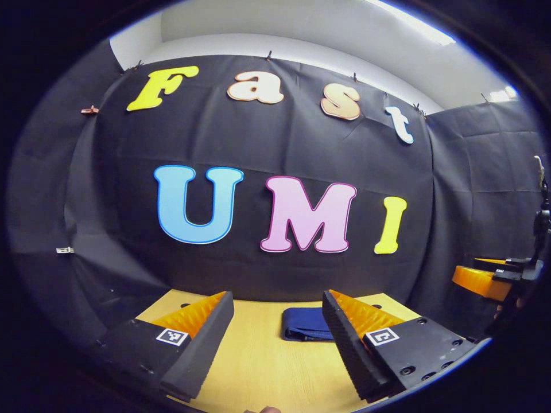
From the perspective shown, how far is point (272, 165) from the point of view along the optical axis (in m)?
0.653

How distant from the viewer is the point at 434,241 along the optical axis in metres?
0.720

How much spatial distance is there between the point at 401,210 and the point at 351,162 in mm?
376

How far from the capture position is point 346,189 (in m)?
0.691

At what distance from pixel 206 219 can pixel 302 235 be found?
1.182 feet

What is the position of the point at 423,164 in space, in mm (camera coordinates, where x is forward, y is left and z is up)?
(759, -832, 272)

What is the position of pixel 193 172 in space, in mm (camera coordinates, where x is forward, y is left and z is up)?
(610, 299, 139)

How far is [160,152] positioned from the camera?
1.926 feet

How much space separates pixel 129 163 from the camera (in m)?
0.566

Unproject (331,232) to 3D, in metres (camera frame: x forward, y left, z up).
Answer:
(0.691, -0.220, -0.116)

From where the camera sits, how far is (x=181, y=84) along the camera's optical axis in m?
0.581

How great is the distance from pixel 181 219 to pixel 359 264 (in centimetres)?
77.2

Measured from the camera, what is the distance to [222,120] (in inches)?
24.42

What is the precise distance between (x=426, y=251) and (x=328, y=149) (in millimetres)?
857

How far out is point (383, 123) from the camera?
729 mm

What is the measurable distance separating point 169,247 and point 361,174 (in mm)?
858

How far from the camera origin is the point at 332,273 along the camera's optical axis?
72.7 cm

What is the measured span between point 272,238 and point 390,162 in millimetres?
673
